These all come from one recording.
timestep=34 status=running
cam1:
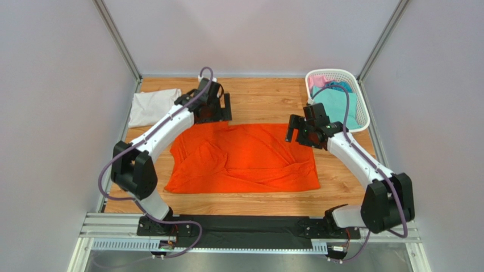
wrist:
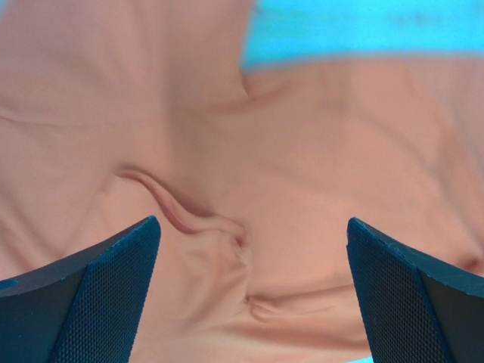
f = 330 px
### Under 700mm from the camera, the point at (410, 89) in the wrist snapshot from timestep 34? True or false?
True

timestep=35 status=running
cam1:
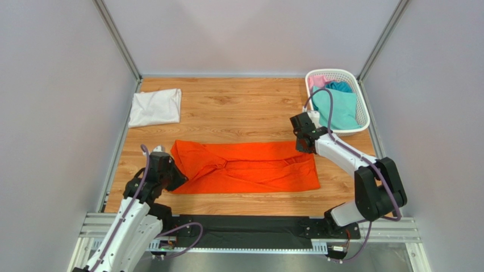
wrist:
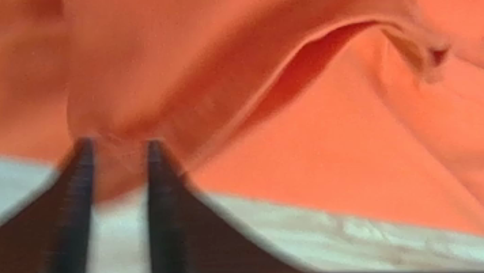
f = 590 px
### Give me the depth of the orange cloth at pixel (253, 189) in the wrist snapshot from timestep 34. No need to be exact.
298mm

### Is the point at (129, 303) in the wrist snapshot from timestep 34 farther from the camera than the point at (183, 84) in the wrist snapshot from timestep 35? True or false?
False

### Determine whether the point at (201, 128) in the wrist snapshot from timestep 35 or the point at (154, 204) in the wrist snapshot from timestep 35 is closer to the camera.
The point at (154, 204) in the wrist snapshot from timestep 35

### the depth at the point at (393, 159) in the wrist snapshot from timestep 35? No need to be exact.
328mm

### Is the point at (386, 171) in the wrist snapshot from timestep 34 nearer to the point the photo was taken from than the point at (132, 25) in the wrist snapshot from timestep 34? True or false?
False

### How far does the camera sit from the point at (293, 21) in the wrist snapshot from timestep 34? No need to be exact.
268mm

